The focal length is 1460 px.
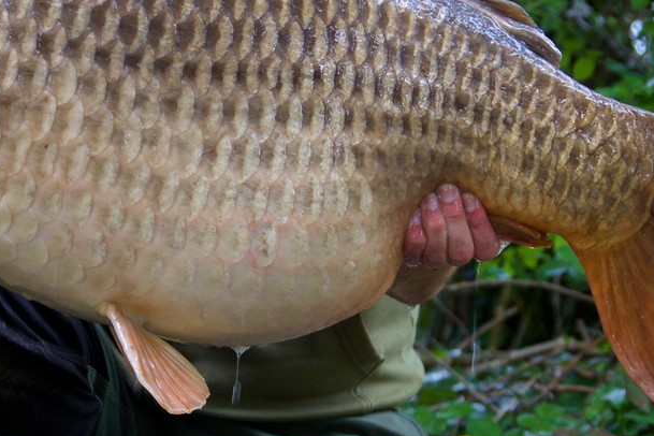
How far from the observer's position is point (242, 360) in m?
1.86

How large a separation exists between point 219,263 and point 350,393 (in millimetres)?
556

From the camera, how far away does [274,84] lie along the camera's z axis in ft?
4.56

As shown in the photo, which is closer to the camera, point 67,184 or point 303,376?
point 67,184

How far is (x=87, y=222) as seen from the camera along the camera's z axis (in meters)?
1.36

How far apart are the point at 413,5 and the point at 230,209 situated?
28 centimetres

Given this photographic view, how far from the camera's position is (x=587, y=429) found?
104 inches

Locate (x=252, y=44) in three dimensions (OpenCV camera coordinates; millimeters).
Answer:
(-71, -166, 1389)

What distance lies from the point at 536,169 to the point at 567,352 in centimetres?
177

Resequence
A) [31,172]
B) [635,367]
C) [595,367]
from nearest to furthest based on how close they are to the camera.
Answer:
1. [31,172]
2. [635,367]
3. [595,367]

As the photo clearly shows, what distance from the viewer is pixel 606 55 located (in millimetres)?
3388

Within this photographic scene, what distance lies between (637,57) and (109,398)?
1876 mm

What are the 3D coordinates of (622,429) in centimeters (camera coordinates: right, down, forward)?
(51, 37, 261)

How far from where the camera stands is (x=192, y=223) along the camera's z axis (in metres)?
1.38

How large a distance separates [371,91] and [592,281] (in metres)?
0.35

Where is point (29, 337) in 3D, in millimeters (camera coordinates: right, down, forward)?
(-340, 138, 1658)

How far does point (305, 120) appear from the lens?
1408 mm

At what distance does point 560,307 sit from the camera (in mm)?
3460

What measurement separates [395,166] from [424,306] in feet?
7.34

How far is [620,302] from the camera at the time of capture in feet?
5.23

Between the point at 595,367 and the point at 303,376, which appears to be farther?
the point at 595,367

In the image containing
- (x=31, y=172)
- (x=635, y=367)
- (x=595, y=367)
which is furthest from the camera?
(x=595, y=367)

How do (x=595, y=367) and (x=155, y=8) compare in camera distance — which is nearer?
(x=155, y=8)
